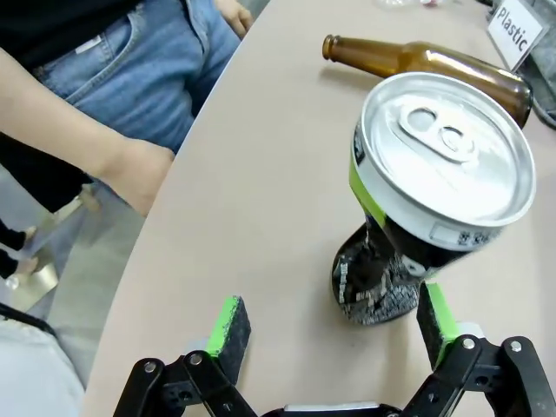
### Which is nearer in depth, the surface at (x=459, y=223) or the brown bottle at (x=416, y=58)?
The surface at (x=459, y=223)

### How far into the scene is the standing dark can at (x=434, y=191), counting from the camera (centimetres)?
6.9 centimetres

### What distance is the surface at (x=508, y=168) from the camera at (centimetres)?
7.1 centimetres

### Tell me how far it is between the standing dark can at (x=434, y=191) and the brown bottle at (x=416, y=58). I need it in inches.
8.3 inches

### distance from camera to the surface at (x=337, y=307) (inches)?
7.0 inches

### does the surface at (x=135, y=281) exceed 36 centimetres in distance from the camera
Nope

